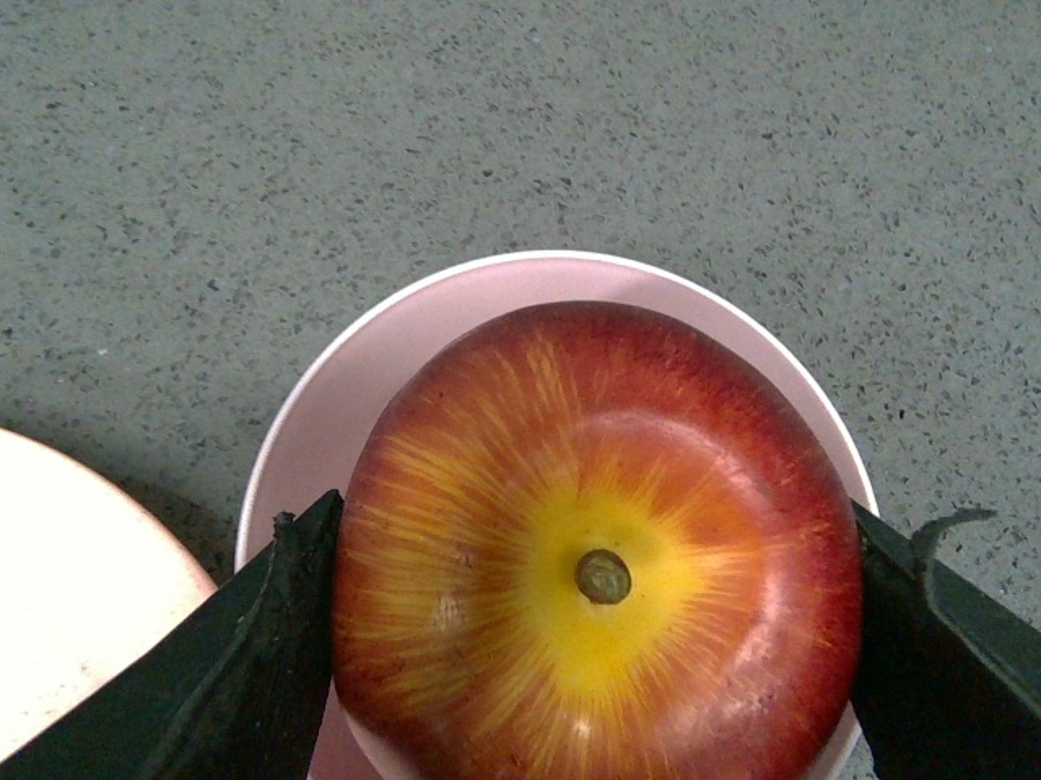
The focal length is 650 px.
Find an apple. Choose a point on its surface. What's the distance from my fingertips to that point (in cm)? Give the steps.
Where the fingertips would meet: pixel (585, 517), depth ≈ 10.2 cm
Apple: pixel (597, 577), depth ≈ 7.4 cm
Ahead = object depth − fingertip depth = 7.4 − 10.2 = -2.8 cm
Right of the fingertips ≈ -0.1 cm
Down from the fingertips ≈ 0.2 cm
Straight-line distance = √(ahead² + right² + down²) = √((-2.8)² + (-0.1)² + 0.2²) = 2.8 cm
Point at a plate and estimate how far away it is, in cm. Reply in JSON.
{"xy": [100, 580], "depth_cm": 13.4}
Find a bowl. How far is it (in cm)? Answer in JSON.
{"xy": [327, 418], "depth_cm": 12.1}
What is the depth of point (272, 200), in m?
0.19
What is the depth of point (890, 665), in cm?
8.0
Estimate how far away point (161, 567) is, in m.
0.12
